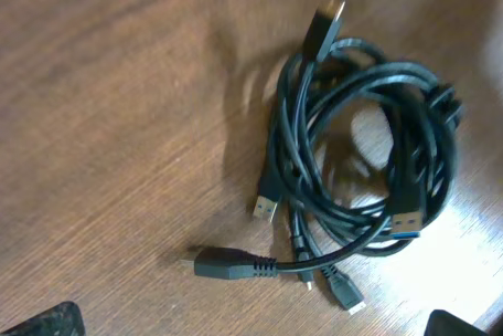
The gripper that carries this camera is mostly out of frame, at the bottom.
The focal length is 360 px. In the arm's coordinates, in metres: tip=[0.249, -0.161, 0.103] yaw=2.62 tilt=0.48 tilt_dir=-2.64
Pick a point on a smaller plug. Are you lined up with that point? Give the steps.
Smaller plug: pixel (220, 263)
Spot straight below the gripper: (208, 251)
Gap right in the picture ≈ 0.005 m
Gap up in the picture ≈ -0.005 m
Picture right, in the arm's axes = (cos(yaw), sin(yaw)) = (cos(2.62), sin(2.62)) = (-0.867, 0.498)
Picture up, in the arm's axes = (-sin(yaw), cos(yaw)) = (-0.498, -0.867)
Move = gap right × picture right + gap up × picture up = 0.005 × (-0.867, 0.498) + (-0.005) × (-0.498, -0.867) = (-0.002, 0.007) m
Target = tip + move = (0.249, -0.161) + (-0.002, 0.007) = (0.247, -0.154) m
Distance to move = √((-0.002)² + 0.007²) = 0.007 m
Lined up (within 0.02 m)? 0.007 < 0.02, so yes
